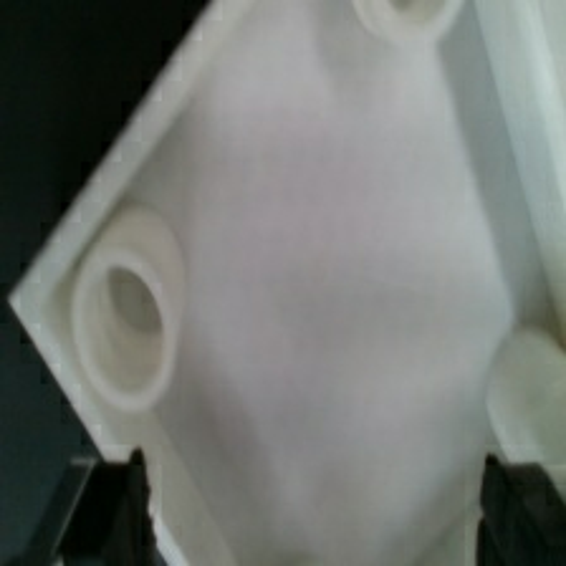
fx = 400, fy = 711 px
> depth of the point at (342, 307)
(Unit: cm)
16.3 cm.
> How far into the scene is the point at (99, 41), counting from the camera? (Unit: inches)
5.4 in.
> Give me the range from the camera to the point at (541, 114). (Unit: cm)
12.8 cm.
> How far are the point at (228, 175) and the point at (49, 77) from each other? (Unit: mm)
64 mm.
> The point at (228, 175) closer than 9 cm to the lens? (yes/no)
No.
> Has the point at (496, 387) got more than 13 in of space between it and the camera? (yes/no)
No.
